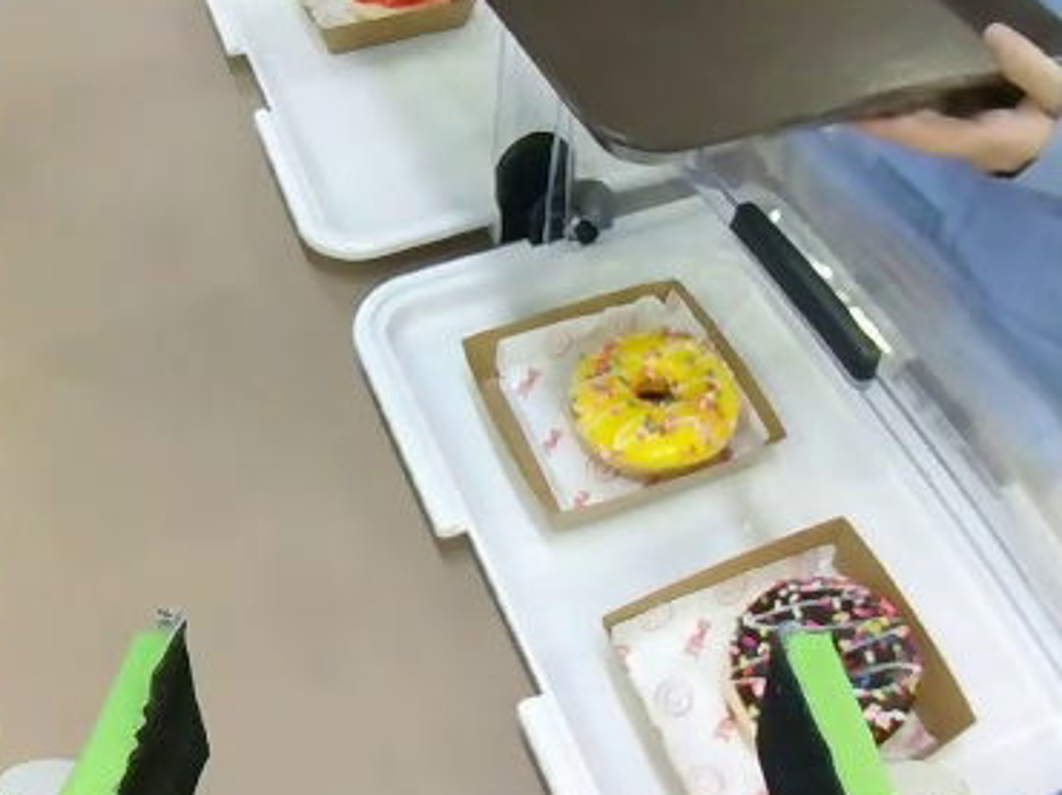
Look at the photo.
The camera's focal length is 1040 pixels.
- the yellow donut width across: 9 cm.
